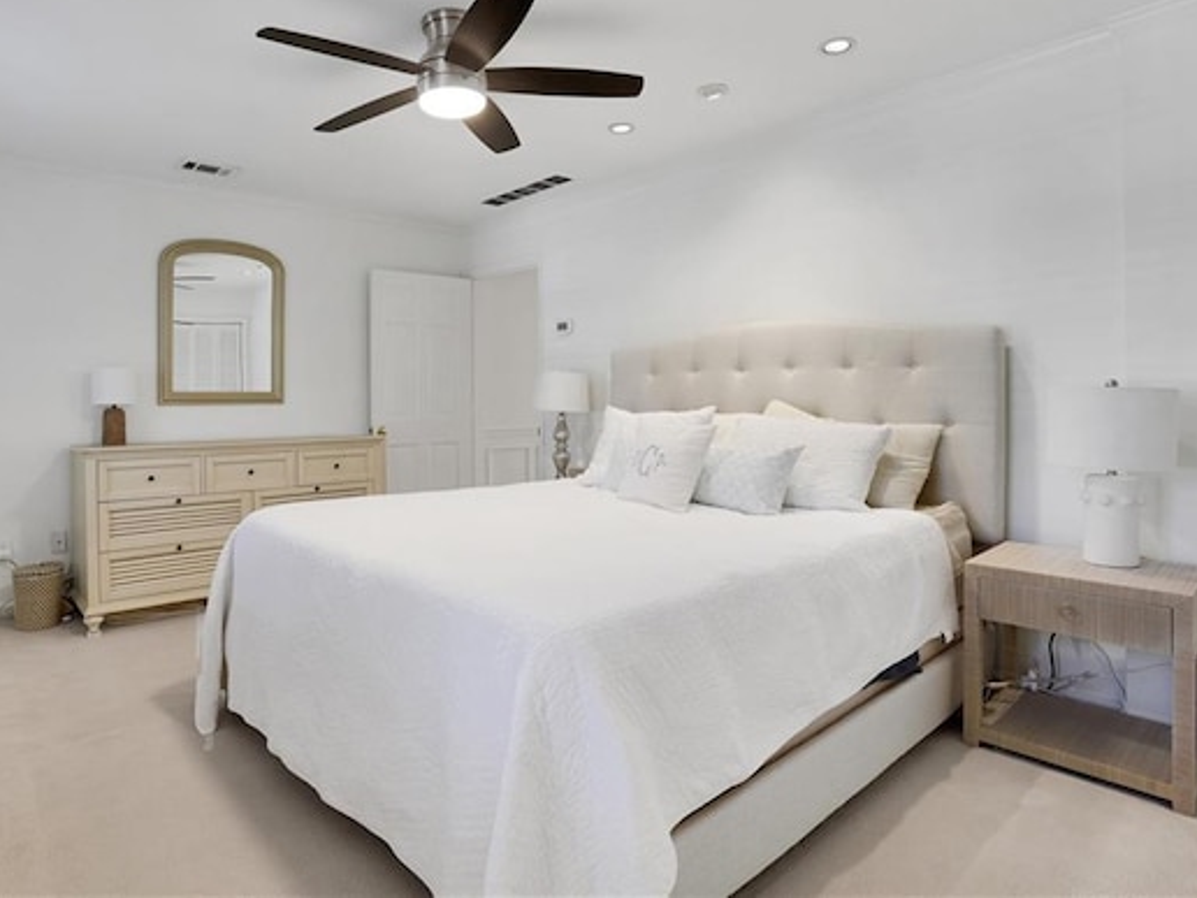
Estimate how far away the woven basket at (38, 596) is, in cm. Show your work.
Endpoints: (38, 562), (38, 631)
Physical size ~ 36.5 cm
Size in pixels = 631 - 562 = 69 px
Focal length ~ 720 px
Depth = focal length * physical size / size in pixels = 720 * 36.5 / 69 = 380.9 cm
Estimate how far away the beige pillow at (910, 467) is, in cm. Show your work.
Endpoints: (916, 423), (894, 508)
Physical size ~ 35.5 cm
Size in pixels = sqrt((916 - 894)**2 + (508 - 423)**2) = 88 px
Depth = focal length * physical size / size in pixels = 720 * 35.5 / 88 = 290.5 cm
